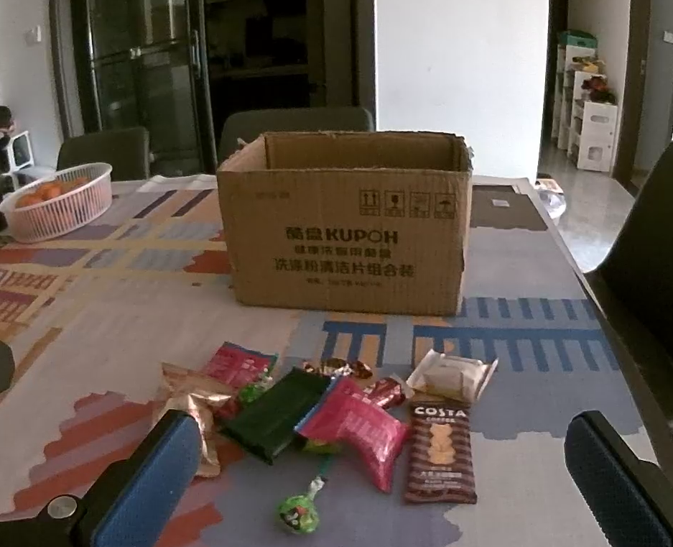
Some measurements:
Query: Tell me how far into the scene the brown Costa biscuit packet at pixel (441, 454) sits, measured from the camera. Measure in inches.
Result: 11.0 in
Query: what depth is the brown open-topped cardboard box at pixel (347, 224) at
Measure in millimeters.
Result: 396 mm
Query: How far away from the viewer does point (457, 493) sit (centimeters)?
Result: 25.2 cm
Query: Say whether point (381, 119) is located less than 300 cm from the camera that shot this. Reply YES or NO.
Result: YES
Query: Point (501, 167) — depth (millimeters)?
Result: 1532 mm
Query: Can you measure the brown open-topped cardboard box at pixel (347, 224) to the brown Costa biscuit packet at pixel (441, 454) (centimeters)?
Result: 21.3 cm
